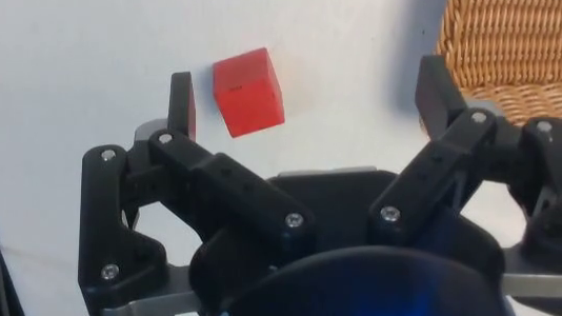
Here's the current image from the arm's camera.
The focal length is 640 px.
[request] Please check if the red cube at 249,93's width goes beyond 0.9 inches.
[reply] Yes.
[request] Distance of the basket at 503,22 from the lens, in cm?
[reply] 52.0 centimetres.
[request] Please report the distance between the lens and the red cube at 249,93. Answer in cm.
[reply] 52.1 centimetres.
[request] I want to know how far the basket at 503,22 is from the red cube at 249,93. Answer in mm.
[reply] 212 millimetres.
